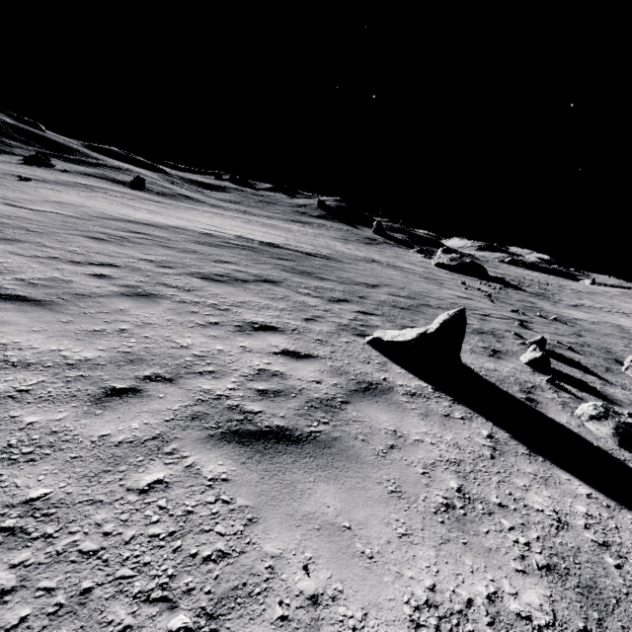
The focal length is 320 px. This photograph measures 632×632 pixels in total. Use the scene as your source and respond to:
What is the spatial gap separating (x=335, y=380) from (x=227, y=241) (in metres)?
12.9

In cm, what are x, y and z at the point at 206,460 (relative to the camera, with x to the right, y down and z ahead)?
(-80, 106, 231)

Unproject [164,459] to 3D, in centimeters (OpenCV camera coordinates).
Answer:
(-106, 101, 222)

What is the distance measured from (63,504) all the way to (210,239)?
14.1 meters

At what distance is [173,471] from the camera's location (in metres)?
2.14

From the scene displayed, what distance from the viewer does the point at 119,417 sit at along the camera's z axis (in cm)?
251

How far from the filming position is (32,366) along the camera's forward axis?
112 inches

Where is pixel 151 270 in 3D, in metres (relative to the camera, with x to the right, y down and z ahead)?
(-3.78, -1.06, 7.27)

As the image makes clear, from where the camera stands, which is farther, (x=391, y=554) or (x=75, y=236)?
(x=75, y=236)

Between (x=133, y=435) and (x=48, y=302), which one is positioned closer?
(x=133, y=435)

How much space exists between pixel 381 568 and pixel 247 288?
21.8ft

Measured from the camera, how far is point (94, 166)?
46375mm

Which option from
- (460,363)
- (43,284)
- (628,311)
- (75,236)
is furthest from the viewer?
(628,311)

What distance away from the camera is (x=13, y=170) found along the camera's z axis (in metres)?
25.1

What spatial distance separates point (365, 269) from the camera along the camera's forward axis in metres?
17.7

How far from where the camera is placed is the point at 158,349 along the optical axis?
375cm

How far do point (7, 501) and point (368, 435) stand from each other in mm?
2600

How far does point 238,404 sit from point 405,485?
5.40ft

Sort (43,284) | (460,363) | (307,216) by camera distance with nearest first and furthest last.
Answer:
1. (43,284)
2. (460,363)
3. (307,216)

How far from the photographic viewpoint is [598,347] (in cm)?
1170

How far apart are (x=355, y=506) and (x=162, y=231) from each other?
14089 mm

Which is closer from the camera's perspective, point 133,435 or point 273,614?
point 273,614

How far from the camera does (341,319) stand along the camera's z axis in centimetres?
716
